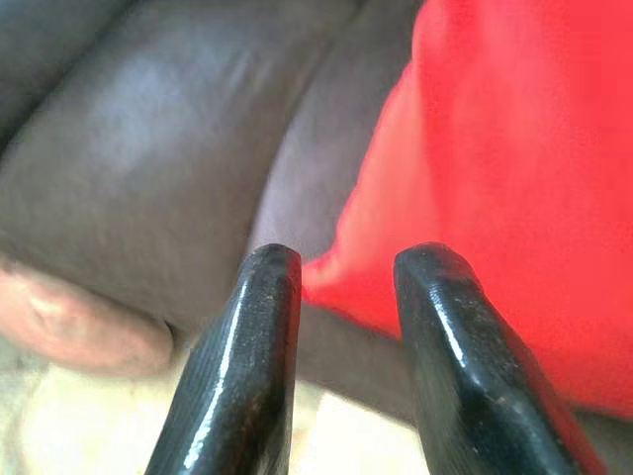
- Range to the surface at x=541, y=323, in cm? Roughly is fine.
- ~20 centimeters
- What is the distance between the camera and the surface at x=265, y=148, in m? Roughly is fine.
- ~0.43 meters
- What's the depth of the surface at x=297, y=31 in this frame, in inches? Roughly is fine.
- ~20 inches
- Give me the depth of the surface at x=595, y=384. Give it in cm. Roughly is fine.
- ~20 centimeters
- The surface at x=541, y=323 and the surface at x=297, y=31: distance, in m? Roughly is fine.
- ~0.45 meters
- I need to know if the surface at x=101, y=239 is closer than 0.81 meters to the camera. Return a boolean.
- true
